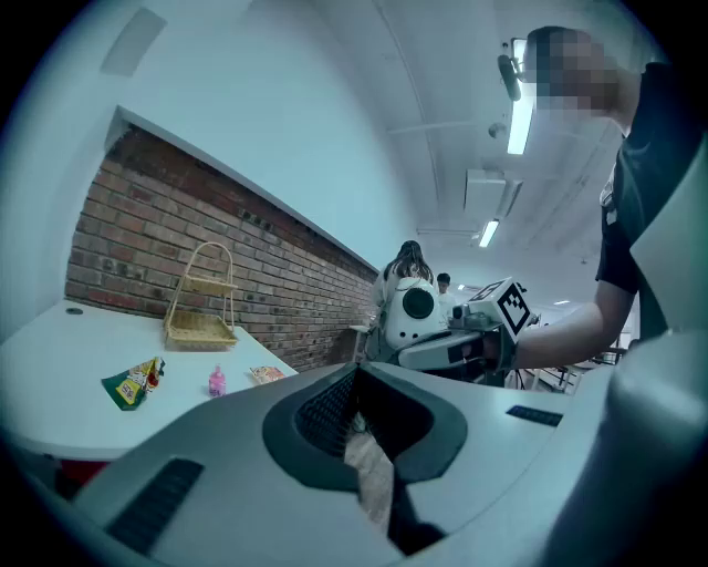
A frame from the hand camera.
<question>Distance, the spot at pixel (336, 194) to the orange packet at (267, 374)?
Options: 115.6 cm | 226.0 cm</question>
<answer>115.6 cm</answer>
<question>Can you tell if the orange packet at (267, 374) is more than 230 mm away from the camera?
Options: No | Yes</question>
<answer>Yes</answer>
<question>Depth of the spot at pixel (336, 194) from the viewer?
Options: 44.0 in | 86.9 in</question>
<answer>44.0 in</answer>
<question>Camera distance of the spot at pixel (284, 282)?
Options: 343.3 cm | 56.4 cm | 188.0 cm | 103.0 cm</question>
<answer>103.0 cm</answer>
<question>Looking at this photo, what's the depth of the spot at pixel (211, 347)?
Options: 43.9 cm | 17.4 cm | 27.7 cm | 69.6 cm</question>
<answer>43.9 cm</answer>
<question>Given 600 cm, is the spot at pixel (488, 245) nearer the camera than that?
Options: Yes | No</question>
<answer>Yes</answer>
